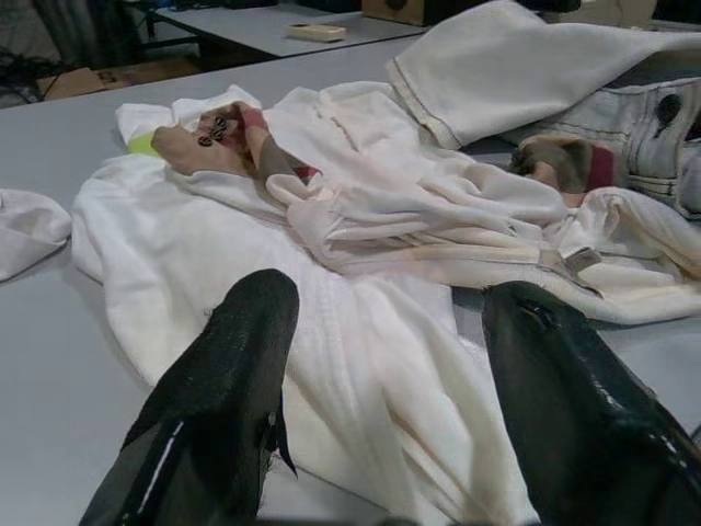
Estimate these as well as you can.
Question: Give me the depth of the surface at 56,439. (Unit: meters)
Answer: 0.182 meters.

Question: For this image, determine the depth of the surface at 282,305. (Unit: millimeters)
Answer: 88 millimeters.

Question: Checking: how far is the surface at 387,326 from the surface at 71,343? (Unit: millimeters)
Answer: 162 millimeters.

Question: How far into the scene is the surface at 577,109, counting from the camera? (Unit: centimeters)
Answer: 34.7 centimeters.

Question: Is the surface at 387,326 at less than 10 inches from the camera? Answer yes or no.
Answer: Yes.

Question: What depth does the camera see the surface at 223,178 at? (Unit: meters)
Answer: 0.287 meters.

